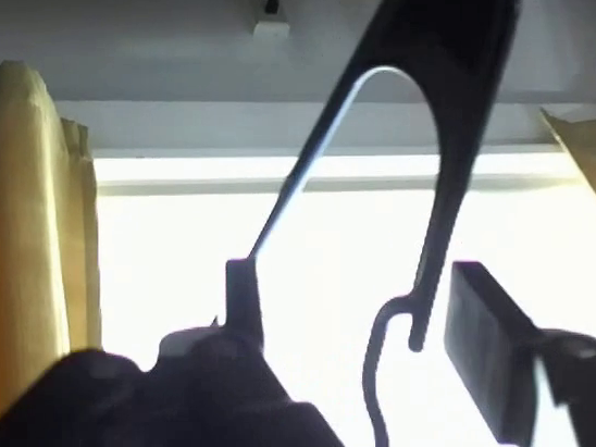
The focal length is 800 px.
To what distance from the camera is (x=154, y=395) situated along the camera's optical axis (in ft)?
0.391

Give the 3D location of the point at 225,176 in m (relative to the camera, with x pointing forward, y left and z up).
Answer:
(1.292, 0.120, 0.076)

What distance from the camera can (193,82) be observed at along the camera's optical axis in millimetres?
1484

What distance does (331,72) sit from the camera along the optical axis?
5.206 feet

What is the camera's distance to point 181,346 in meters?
0.127

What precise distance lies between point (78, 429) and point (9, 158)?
3.178ft

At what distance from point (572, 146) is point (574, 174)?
56 millimetres

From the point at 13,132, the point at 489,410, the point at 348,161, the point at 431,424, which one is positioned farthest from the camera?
the point at 348,161

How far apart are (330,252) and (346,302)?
0.088m

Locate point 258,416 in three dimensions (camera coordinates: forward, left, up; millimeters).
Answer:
(101, 5, -24)

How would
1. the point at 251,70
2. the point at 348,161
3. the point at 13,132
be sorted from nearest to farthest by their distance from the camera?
the point at 13,132 → the point at 348,161 → the point at 251,70

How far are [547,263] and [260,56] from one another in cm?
65.4

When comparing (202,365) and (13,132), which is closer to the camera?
(202,365)

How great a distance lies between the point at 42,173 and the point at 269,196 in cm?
42.0

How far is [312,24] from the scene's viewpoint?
1656mm

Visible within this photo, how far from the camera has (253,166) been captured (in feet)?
4.250

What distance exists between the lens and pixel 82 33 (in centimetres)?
149.1

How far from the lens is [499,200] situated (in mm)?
1493

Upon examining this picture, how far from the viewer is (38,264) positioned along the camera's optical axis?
0.930 m

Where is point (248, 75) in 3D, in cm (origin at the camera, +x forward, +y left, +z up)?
(153.0, 9.8, 28.4)

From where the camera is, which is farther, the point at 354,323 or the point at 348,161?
the point at 348,161

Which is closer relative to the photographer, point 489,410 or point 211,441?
point 211,441

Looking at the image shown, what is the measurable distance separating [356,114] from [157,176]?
40.5 cm
